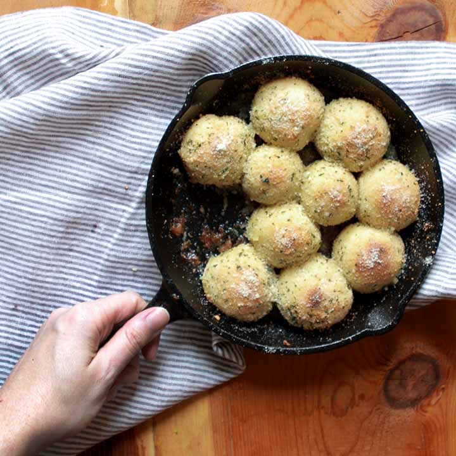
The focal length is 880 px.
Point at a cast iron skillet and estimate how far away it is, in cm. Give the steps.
Position in the image: (234, 207)
Opposite edges: (151, 242), (437, 166)
Size in pixels = √((437 - 151)² + (242 - 166)²) = 296 px
Actual size ≈ 20.6 cm
Depth = focal length × actual size / size in pixels = 880 × 20.6 / 296 = 61.2 cm
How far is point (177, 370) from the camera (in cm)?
63.7
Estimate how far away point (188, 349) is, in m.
0.639
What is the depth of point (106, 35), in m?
0.631
